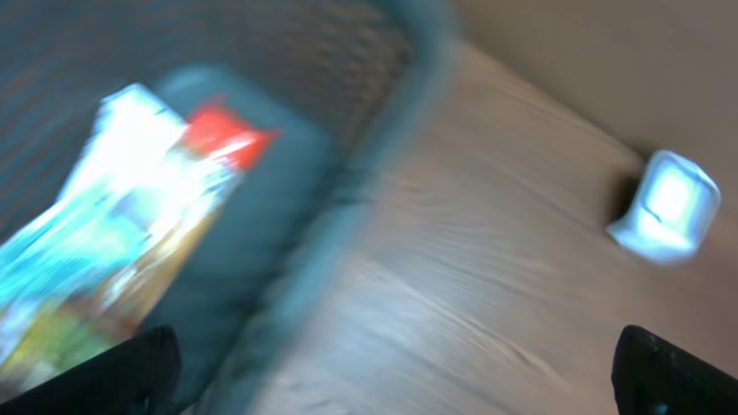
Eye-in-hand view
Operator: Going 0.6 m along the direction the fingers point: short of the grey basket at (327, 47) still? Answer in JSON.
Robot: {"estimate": false}
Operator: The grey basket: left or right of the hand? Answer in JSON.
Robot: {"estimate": "left"}
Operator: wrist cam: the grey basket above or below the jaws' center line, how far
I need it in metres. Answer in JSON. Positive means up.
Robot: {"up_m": 0.033}
